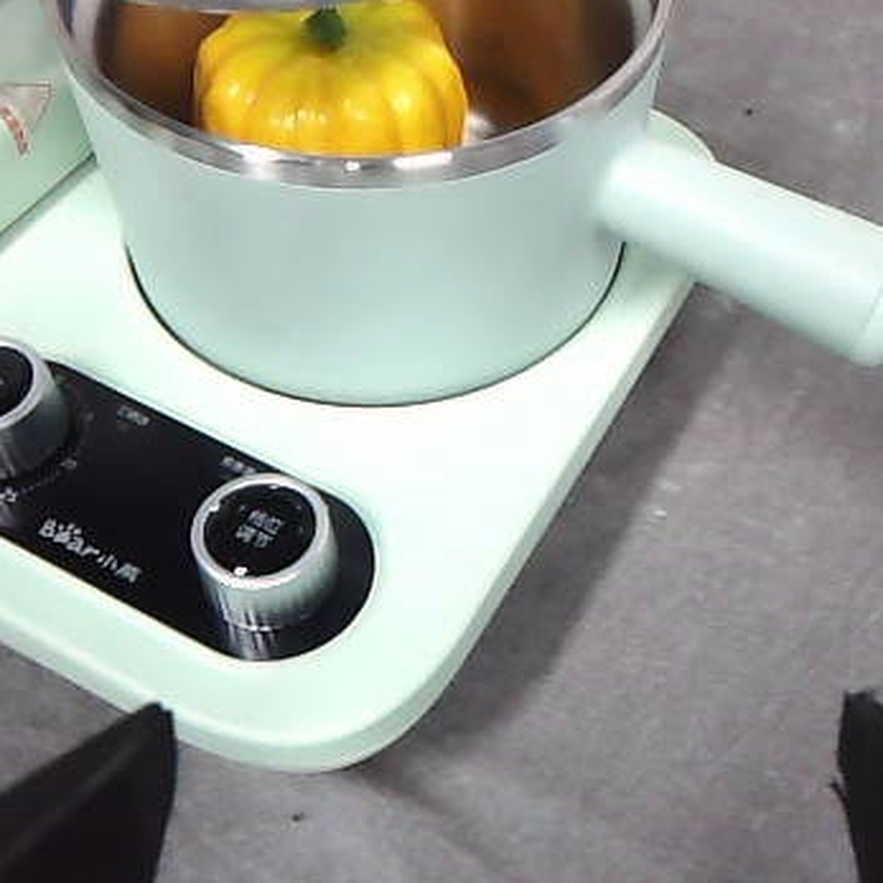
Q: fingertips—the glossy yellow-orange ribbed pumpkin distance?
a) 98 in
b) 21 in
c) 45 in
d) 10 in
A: d
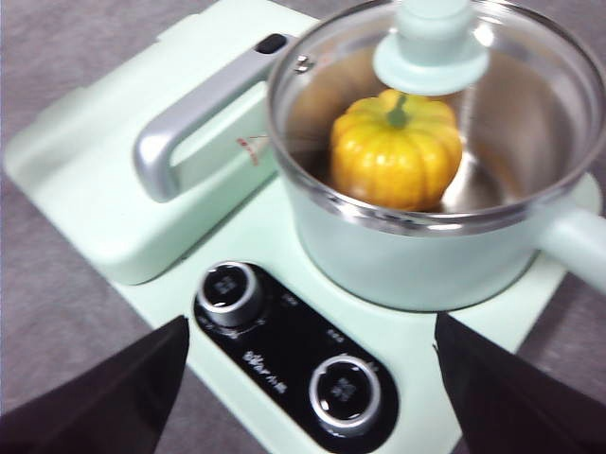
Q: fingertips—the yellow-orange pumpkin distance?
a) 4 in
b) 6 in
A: b
